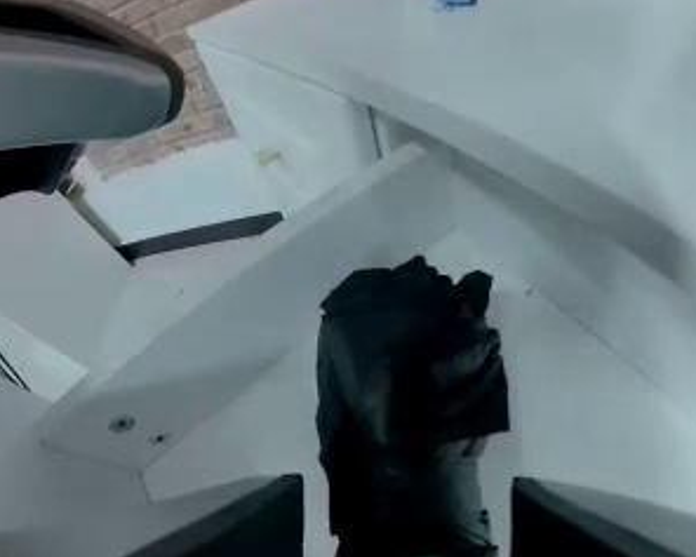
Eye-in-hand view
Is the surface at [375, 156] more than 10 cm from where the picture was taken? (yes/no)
yes
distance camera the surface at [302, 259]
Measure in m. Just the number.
0.193
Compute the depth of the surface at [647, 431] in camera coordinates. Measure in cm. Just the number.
13.8
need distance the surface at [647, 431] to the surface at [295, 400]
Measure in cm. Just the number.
20.5
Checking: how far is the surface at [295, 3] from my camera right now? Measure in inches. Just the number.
13.5
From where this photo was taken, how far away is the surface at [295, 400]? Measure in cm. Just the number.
20.9
